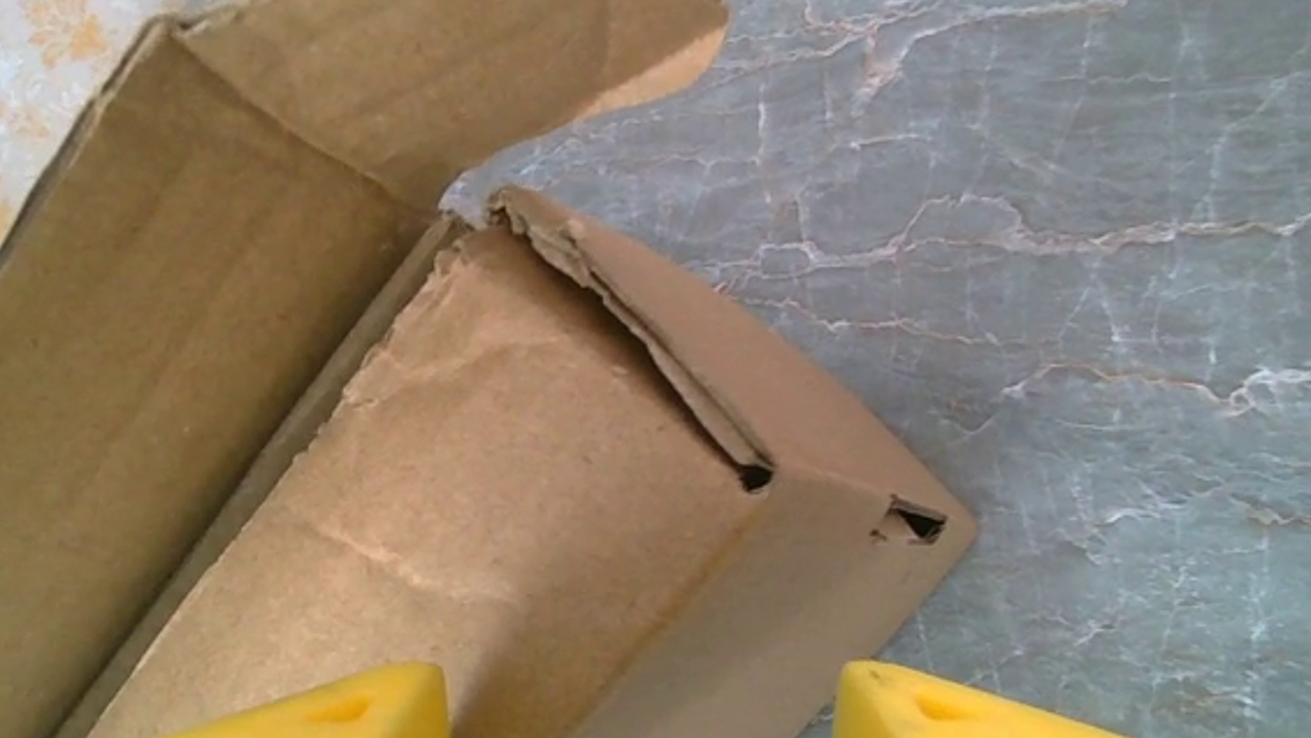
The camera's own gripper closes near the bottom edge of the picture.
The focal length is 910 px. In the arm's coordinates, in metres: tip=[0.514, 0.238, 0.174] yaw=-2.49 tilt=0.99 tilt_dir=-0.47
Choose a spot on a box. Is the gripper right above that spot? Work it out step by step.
Box: pixel (513, 486)
Spot straight below the gripper: (999, 724)
Error right in the image ≈ -0.015 m
Error up in the image ≈ 0.024 m
Image right, in the arm's axes = (cos(yaw), sin(yaw)) = (cos(-2.49), sin(-2.49)) = (-0.795, -0.606)
Image up, in the arm's axes = (-sin(yaw), cos(yaw)) = (0.606, -0.795)
Move = error right * image right + error up * image up = -0.015 * (-0.795, -0.606) + 0.024 * (0.606, -0.795) = (0.026, -0.010) m
New position = tip + move = (0.514, 0.238) + (0.026, -0.010) = (0.540, 0.228) m
Length of the move = sqrt(0.026^2 + (-0.010)^2) = 0.028 m
Lined up (within 0.02 m)? 0.028 >= 0.02, so no
